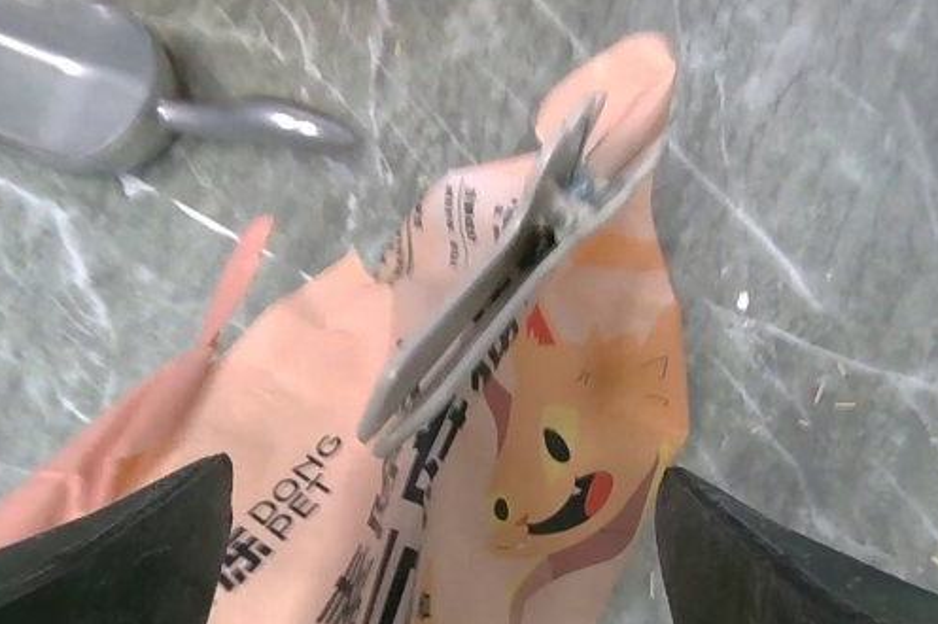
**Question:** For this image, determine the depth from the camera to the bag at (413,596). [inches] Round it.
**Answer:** 6 inches

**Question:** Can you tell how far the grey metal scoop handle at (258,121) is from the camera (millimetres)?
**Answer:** 312 millimetres

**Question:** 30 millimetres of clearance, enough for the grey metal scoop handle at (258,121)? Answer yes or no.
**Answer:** Yes

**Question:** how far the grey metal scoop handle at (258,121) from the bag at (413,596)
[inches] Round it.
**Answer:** 9 inches

